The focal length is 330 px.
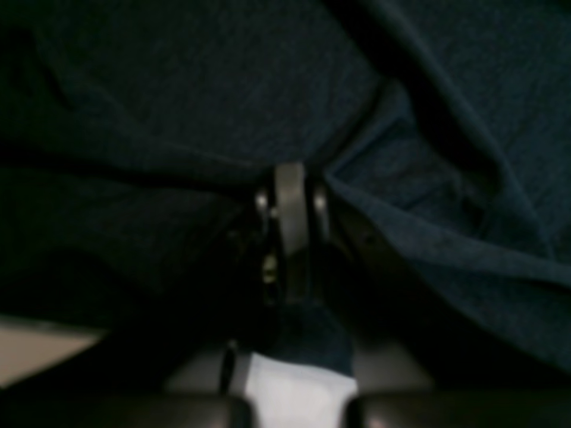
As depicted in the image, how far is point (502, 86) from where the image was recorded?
13.0 cm

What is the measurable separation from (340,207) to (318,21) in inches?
3.22

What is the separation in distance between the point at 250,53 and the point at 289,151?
0.131 ft

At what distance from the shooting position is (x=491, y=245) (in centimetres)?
12.1

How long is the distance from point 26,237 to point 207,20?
0.101m

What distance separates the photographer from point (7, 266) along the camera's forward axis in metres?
0.115

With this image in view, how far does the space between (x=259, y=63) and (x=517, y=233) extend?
4.78 inches

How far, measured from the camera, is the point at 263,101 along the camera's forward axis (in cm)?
12.5

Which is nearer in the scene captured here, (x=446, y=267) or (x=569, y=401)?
(x=569, y=401)

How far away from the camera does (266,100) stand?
125 mm

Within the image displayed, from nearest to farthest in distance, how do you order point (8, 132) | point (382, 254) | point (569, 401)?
point (569, 401)
point (382, 254)
point (8, 132)

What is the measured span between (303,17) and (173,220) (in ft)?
0.300

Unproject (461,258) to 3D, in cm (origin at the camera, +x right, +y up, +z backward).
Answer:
(6.5, -1.6, -11.6)

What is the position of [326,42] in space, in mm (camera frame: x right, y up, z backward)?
(16, 67, -127)

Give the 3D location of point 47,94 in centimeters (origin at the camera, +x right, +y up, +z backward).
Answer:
(-8.4, 4.3, -12.0)

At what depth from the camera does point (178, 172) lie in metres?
0.114

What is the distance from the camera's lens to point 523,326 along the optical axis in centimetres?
11.9

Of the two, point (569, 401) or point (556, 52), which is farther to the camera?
point (556, 52)

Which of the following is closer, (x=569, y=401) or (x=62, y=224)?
(x=569, y=401)

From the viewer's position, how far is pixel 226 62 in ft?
0.408

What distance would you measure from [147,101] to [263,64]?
46 mm

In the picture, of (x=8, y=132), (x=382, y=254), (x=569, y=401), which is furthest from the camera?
(x=8, y=132)

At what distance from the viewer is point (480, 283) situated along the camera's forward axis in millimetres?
119
